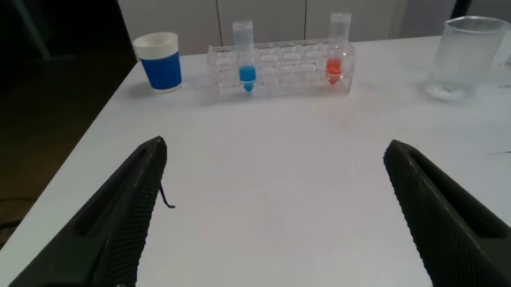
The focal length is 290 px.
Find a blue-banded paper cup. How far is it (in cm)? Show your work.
Pixel: (156, 48)
Edges: (154, 34), (160, 92)
Size in the image = √((160 - 154)² + (92 - 34)²) = 58 px
Real size ≈ 10.4 cm
Distance from the camera = focal length × real size / size in the image = 290 × 10.4 / 58 = 52.0 cm
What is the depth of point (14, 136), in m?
1.932
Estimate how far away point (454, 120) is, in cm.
40.5
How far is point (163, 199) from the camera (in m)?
0.330
